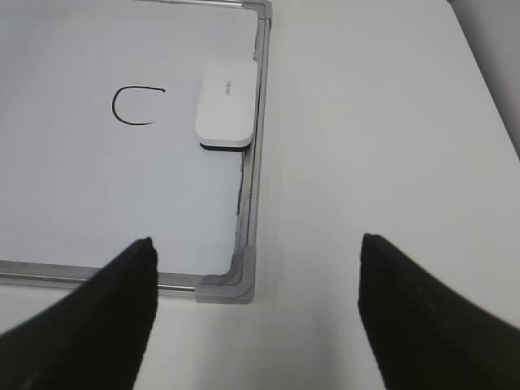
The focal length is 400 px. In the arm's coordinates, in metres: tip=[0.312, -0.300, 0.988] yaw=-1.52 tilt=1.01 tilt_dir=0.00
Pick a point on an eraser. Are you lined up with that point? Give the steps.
Eraser: at (227, 101)
Spot straight below the gripper: (234, 371)
Error right in the image ≈ -0.012 m
Error up in the image ≈ 0.263 m
Image right, in the arm's axes = (cos(yaw), sin(yaw)) = (cos(-1.52), sin(-1.52)) = (0.051, -0.999)
Image up, in the arm's axes = (-sin(yaw), cos(yaw)) = (0.999, 0.051)
Move = error right · image right + error up · image up = -0.012 · (0.051, -0.999) + 0.263 · (0.999, 0.051) = (0.262, 0.025) m
New position = tip + move = (0.312, -0.300) + (0.262, 0.025) = (0.574, -0.275) m
Distance to move = √(0.262² + 0.025²) = 0.263 m
Lined up (within 0.02 m)? 0.263 ≥ 0.02, so no
